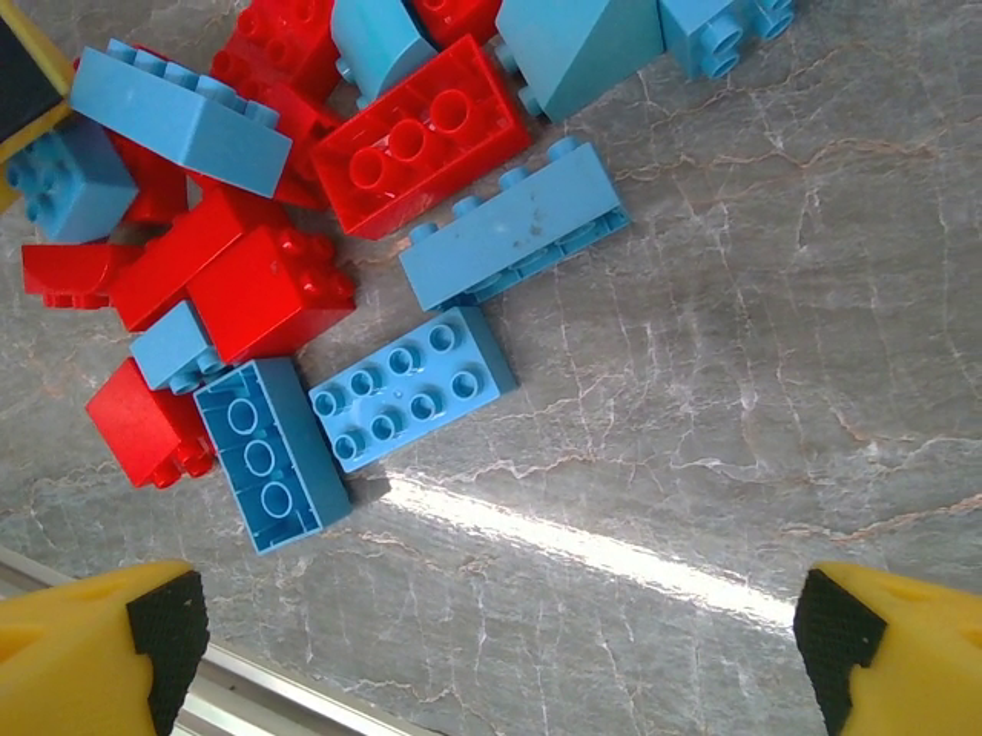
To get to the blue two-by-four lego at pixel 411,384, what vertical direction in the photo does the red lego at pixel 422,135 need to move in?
down

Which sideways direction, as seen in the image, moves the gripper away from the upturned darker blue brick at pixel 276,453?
right

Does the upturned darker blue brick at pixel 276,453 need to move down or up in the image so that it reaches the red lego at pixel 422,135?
up

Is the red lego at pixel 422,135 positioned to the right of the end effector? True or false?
false

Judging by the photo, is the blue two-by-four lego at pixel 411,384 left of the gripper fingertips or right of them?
left

